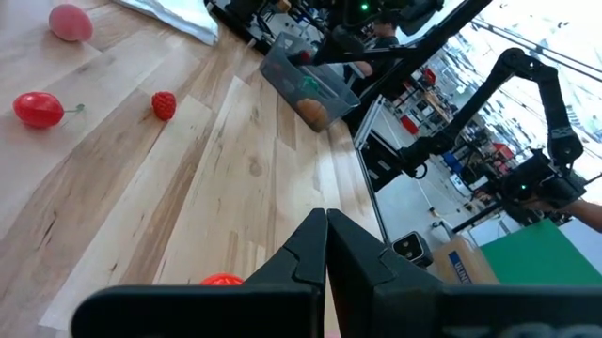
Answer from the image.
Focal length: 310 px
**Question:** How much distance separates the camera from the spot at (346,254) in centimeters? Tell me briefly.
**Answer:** It's roughly 7.6 cm from the lens.

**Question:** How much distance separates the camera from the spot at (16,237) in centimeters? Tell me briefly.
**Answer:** It's roughly 16.5 cm from the lens.

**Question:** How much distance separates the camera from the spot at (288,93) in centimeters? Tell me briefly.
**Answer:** It's roughly 59.9 cm from the lens.

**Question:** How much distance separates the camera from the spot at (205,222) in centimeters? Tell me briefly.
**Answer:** It's roughly 26.4 cm from the lens.

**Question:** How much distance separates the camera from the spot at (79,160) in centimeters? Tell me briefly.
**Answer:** It's roughly 21.8 cm from the lens.

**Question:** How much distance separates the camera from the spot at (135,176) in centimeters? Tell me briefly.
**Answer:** It's roughly 24.4 cm from the lens.

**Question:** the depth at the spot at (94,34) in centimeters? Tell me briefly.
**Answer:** About 32.1 cm from the camera.

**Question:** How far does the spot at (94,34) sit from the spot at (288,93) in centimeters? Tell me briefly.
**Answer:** My estimate is 33.8 cm.

